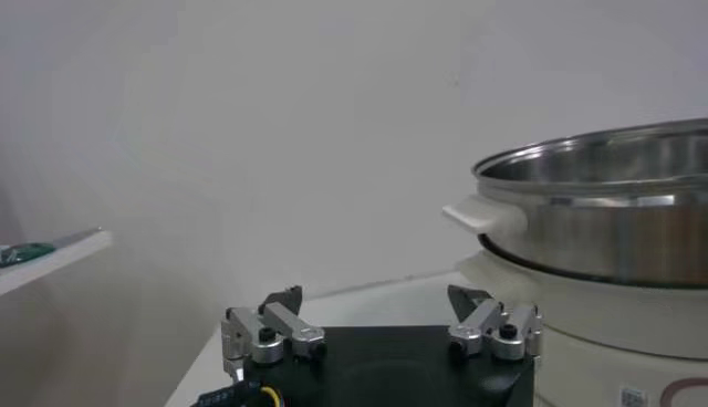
Input: quick q: the spot at pixel <19, 107> under 40 centimetres from the cam?
Output: no
Input: Tell which is farther away: the spot at pixel <487, 241> or the spot at pixel <407, 69>.
Output: Of the spot at pixel <487, 241> and the spot at pixel <407, 69>, the more remote from the camera is the spot at pixel <407, 69>.
Input: How much larger is the depth of the spot at pixel <391, 248> than that of the spot at pixel <601, 320>?
Output: From the camera, the spot at pixel <391, 248> is more distant than the spot at pixel <601, 320> by 39.0 centimetres.
Input: In this image, which is closer: the spot at pixel <603, 241> or the spot at pixel <240, 171>?
Output: From the camera's viewpoint, the closer of the spot at pixel <603, 241> and the spot at pixel <240, 171> is the spot at pixel <603, 241>.
Input: From the spot at pixel <240, 171>, how far is the spot at pixel <487, 241>?
Output: The 3D distance between the spot at pixel <240, 171> and the spot at pixel <487, 241> comes to 43.7 centimetres.
Input: need distance the spot at pixel <391, 248> to the spot at pixel <407, 69>
Output: The distance of the spot at pixel <391, 248> from the spot at pixel <407, 69> is about 30.7 centimetres.
Input: Report the point-to-point distance between the spot at pixel <19, 107> and the spot at pixel <601, 320>.
Output: As the crow flies, the spot at pixel <19, 107> to the spot at pixel <601, 320> is 84.3 centimetres.
